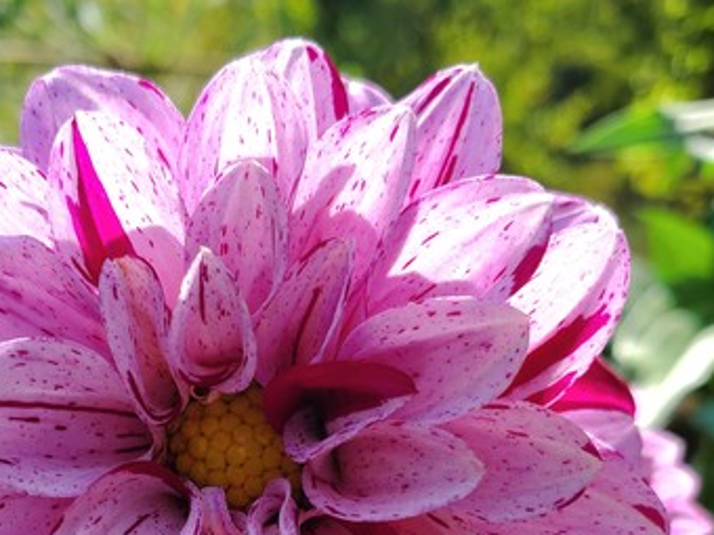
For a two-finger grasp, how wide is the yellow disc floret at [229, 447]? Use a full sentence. The yellow disc floret at [229, 447] measures 1.8 cm across.
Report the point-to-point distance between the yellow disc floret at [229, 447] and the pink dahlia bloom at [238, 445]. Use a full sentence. The segment joining the yellow disc floret at [229, 447] and the pink dahlia bloom at [238, 445] has a length of 0.1 cm.
